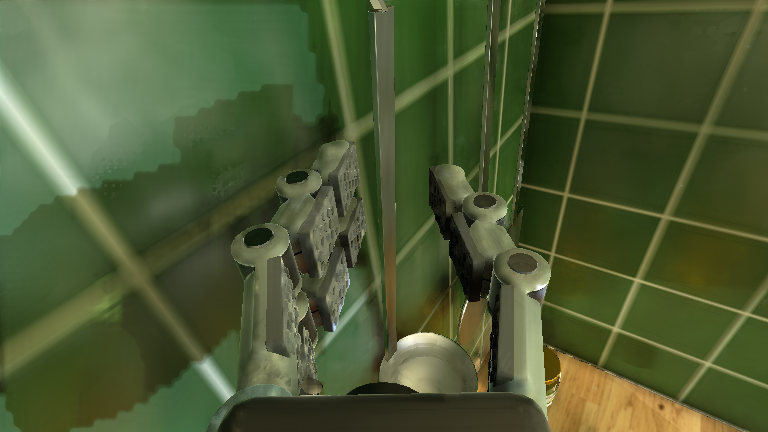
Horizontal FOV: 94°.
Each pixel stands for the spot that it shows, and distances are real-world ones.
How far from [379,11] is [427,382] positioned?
266mm

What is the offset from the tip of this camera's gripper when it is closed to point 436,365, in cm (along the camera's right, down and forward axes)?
(3.8, 12.9, 14.8)

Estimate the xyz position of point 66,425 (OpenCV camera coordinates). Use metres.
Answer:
(-0.097, 0.064, 0.111)

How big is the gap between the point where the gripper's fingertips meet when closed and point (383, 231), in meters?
0.045

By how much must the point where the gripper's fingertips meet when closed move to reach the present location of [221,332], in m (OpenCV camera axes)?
(-0.072, 0.056, 0.004)

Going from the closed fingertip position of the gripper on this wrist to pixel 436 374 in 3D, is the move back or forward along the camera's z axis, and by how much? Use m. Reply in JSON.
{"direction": "forward", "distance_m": 0.145}

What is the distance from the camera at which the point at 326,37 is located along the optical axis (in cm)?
15.3

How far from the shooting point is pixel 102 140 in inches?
3.88

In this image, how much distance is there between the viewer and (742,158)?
357mm

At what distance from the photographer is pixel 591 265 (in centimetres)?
52.2

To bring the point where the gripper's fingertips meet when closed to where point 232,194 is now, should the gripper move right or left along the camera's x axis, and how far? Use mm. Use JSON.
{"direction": "left", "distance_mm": 62}

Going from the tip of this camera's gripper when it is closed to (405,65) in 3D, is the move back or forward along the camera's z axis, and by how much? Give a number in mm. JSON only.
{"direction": "forward", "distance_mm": 60}

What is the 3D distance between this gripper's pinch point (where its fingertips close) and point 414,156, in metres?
0.104

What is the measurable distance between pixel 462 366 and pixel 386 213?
163mm

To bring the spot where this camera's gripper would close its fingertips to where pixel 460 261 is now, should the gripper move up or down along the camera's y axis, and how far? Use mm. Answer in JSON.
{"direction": "down", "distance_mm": 22}

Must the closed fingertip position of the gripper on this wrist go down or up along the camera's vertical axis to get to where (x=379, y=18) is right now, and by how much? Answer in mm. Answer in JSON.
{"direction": "up", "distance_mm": 61}

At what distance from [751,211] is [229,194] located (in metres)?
0.503

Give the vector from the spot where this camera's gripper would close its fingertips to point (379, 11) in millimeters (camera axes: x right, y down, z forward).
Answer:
(-6, -62, -22)

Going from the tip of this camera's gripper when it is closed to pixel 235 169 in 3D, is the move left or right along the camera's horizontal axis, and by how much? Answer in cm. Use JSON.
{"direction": "left", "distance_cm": 6.0}

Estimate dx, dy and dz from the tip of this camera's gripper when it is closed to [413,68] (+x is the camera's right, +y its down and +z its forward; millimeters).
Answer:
(13, -79, 67)
